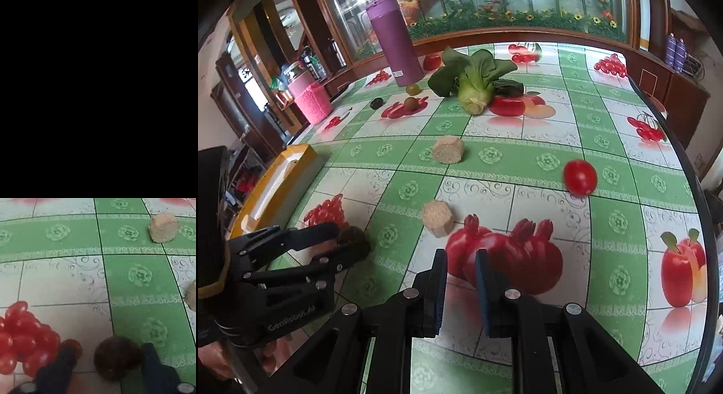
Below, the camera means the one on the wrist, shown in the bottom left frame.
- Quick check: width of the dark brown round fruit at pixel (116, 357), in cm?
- 2.8cm
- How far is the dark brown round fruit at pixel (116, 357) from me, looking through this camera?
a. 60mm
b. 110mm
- b
